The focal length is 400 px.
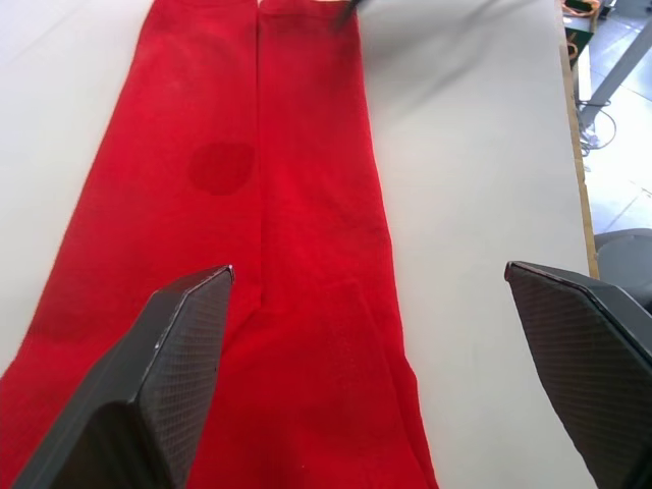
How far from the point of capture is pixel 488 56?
290 millimetres

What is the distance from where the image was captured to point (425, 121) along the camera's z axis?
0.25 metres

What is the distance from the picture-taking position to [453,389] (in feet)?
0.49

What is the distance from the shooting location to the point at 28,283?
18.4 cm

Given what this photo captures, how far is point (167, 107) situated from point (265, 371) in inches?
7.06

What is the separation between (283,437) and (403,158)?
0.516 ft

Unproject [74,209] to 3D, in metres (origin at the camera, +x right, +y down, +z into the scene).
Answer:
(-0.131, -0.018, 0.208)

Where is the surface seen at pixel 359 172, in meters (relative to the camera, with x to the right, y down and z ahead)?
(0.018, -0.038, 0.216)

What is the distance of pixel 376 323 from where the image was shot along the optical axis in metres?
0.16

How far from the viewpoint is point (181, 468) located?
0.06 m

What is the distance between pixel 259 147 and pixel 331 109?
5.4cm

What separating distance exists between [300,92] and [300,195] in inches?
3.42

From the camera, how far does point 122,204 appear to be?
0.21 m

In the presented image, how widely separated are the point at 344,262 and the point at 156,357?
128 mm

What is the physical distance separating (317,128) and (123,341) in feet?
0.64

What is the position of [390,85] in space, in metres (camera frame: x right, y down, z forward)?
(0.043, -0.105, 0.266)

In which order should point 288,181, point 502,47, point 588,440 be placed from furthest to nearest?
1. point 502,47
2. point 288,181
3. point 588,440

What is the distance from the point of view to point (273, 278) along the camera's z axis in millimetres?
176

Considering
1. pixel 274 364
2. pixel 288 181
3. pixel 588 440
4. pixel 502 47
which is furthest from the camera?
pixel 502 47

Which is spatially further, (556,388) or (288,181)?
(288,181)

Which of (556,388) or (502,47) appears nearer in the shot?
(556,388)

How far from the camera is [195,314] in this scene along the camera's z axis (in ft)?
0.24

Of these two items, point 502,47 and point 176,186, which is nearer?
point 176,186
